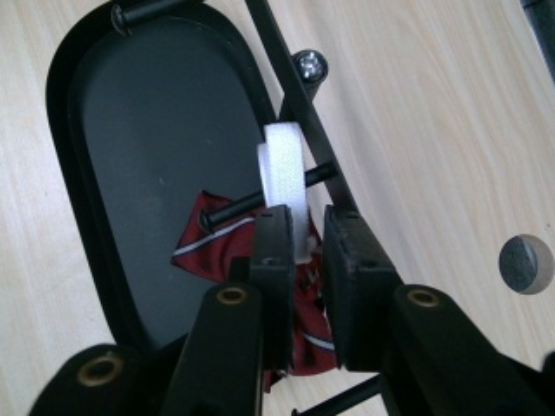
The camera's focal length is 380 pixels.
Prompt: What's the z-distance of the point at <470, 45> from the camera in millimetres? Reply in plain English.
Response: It's roughly 329 mm from the lens.

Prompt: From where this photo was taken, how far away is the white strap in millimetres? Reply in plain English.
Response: The depth is 102 mm.

